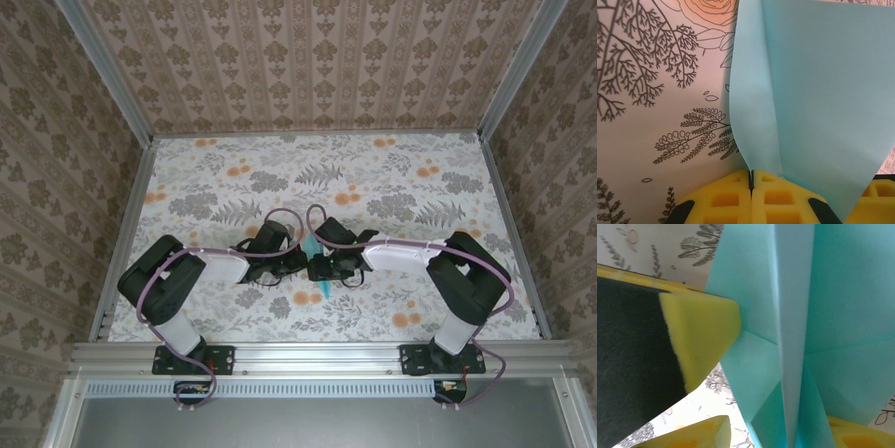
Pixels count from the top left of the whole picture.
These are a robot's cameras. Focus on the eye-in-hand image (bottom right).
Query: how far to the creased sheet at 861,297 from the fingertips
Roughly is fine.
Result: 66 mm
